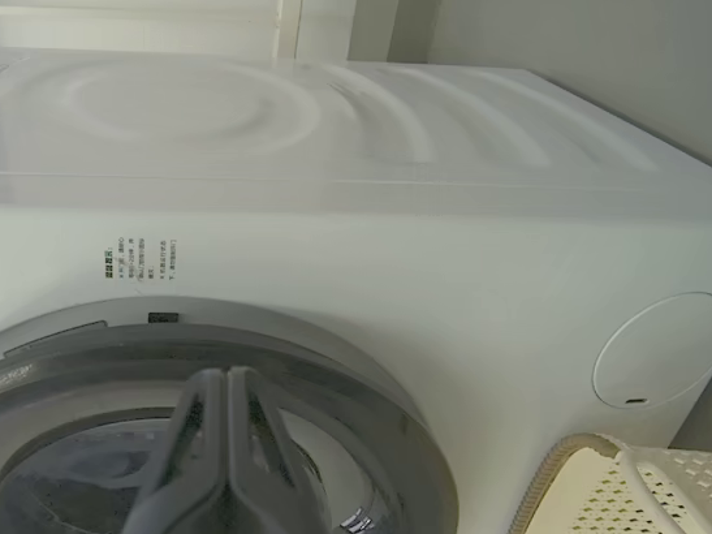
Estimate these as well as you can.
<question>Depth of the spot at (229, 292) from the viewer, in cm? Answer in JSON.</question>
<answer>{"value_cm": 39.3}</answer>
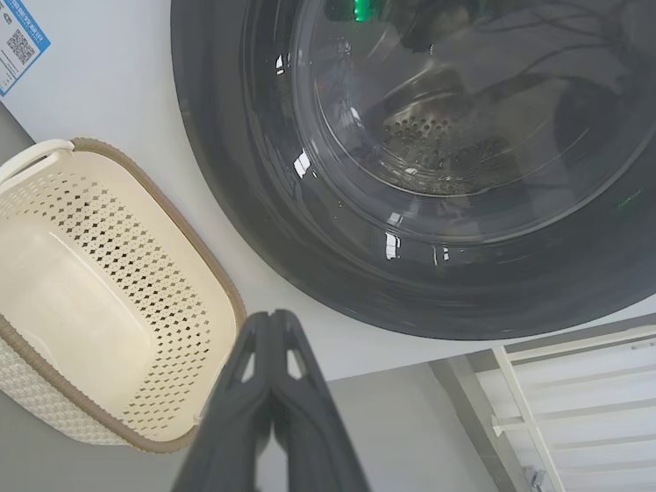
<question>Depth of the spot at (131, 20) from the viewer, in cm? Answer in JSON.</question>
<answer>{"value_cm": 35.6}</answer>
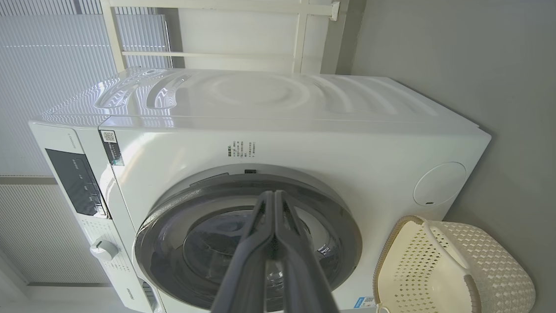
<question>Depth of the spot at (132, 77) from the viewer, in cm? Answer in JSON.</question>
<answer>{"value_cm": 56.9}</answer>
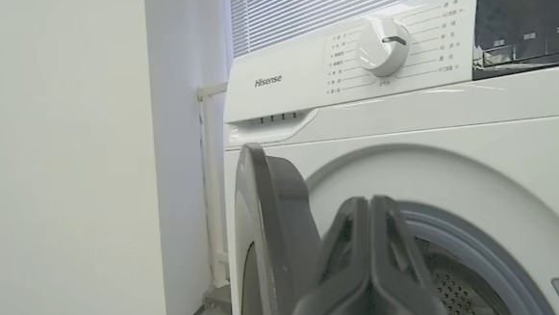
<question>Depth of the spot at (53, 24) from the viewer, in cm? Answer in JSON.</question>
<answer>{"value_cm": 170.8}</answer>
